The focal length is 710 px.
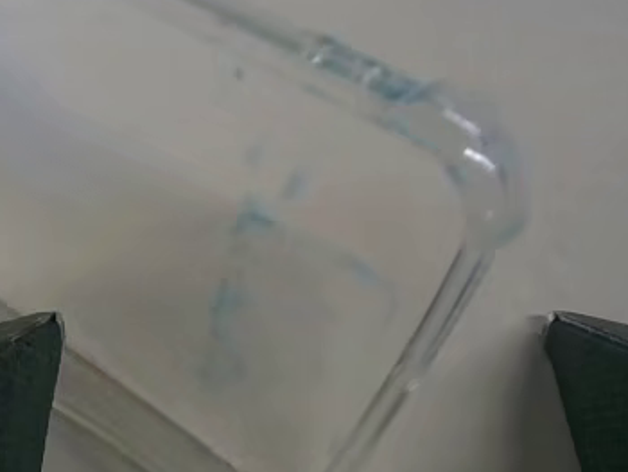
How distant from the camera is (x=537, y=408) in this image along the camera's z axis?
10.0cm

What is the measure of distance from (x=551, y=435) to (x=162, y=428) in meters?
0.055

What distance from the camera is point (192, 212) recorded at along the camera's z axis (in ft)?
0.364

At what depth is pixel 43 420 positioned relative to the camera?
0.283 feet

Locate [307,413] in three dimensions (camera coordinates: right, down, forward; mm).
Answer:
(-1, 26, 100)

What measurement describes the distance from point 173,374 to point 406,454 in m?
0.036

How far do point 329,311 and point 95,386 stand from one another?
1.46 inches

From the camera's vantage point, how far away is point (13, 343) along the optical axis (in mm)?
78

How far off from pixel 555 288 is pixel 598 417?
0.023 m

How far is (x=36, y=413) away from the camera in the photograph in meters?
0.084

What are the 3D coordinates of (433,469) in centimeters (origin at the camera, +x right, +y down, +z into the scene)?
(1.6, 3.2, 9.7)

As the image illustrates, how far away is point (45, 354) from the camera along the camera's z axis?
8.9 cm

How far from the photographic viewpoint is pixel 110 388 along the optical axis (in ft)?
0.338

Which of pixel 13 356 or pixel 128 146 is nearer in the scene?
pixel 13 356

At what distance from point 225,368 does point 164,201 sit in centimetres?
2.9

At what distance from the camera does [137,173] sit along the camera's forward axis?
114mm

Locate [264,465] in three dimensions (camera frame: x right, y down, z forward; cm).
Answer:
(-0.7, 3.3, 9.8)

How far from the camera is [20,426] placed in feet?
0.258
